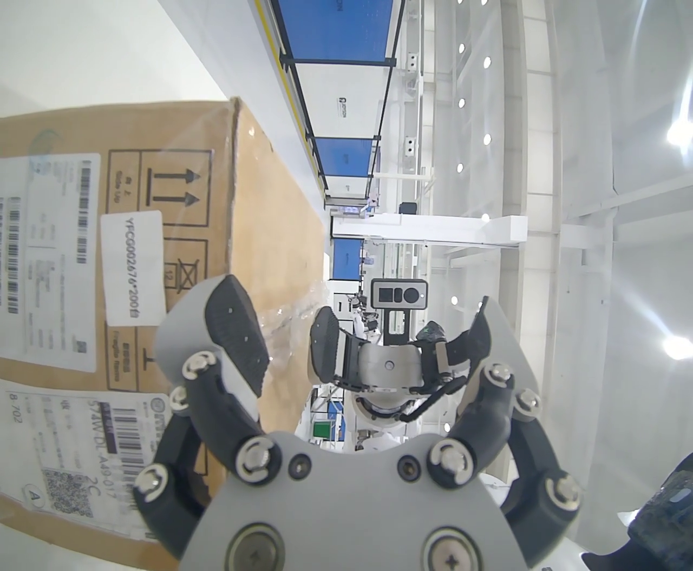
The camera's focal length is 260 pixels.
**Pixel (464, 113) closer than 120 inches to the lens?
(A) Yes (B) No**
B

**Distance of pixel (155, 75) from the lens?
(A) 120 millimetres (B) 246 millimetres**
B

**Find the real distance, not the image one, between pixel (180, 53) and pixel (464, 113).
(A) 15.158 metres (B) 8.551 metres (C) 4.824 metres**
B

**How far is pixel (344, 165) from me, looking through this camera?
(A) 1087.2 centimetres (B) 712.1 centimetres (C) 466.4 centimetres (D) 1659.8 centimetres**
C

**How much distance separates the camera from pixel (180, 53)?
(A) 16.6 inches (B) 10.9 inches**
B

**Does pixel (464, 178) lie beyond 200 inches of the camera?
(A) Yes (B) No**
A

